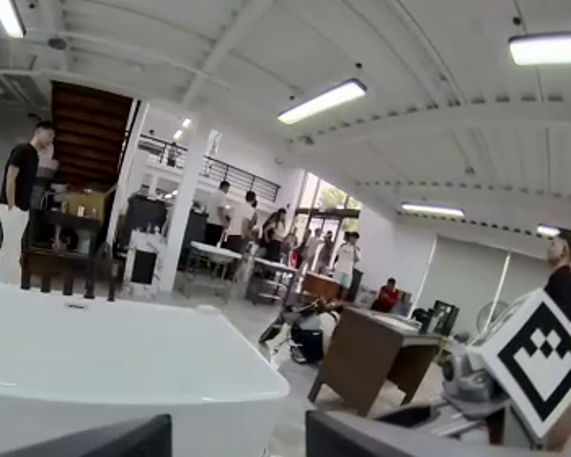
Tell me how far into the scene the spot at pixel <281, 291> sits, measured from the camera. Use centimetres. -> approximately 467.3 centimetres
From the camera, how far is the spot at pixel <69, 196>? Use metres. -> approximately 2.408 metres
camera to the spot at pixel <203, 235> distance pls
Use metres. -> approximately 3.762 metres
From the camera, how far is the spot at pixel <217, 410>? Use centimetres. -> approximately 47.8 centimetres
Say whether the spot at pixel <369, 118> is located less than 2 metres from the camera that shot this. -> no
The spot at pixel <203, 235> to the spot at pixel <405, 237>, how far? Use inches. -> approximately 182.3 inches
